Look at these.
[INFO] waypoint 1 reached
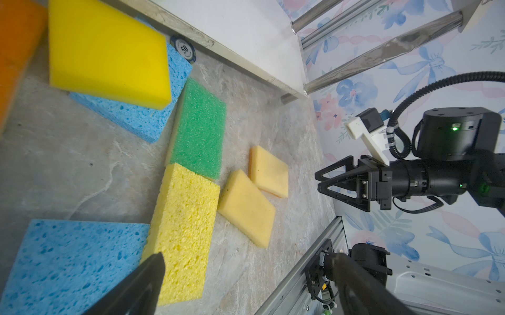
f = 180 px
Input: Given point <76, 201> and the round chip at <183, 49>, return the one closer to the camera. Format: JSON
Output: {"value": "point <76, 201>"}
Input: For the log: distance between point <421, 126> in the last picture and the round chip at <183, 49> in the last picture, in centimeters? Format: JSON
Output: {"value_cm": 37.9}
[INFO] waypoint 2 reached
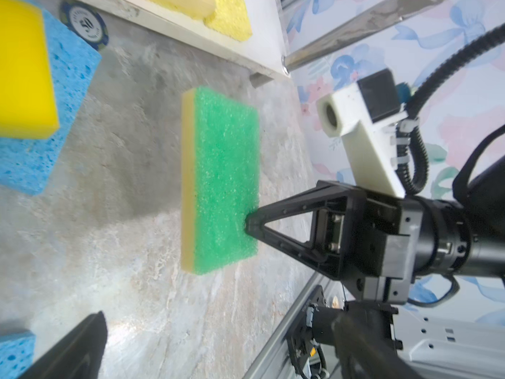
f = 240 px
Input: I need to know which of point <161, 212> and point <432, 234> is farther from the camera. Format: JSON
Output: {"value": "point <161, 212>"}
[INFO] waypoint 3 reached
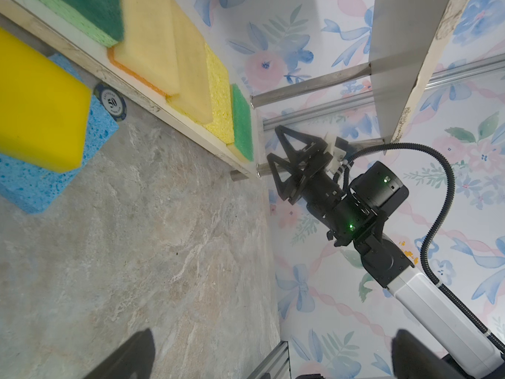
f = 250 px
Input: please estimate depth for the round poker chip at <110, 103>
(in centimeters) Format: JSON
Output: {"value_cm": 30.4}
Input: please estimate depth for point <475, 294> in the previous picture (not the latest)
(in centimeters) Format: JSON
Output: {"value_cm": 66.1}
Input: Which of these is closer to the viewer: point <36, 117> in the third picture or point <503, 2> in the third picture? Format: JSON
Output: {"value": "point <36, 117> in the third picture"}
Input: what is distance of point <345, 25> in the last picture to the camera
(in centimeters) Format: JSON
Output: {"value_cm": 63.5}
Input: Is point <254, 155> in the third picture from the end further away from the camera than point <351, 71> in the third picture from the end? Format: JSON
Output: {"value": false}
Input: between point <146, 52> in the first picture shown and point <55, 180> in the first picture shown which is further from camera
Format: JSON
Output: {"value": "point <146, 52> in the first picture shown"}
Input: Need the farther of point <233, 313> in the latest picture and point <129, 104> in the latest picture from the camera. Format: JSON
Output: {"value": "point <233, 313> in the latest picture"}
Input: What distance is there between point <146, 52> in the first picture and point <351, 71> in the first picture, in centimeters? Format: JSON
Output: {"value_cm": 40.8}
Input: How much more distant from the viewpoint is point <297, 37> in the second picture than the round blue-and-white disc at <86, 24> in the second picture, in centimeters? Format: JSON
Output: {"value_cm": 58.2}
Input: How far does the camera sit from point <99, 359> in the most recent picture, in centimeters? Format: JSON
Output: {"value_cm": 23.9}
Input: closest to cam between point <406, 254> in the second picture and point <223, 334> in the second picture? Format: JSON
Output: {"value": "point <406, 254> in the second picture"}
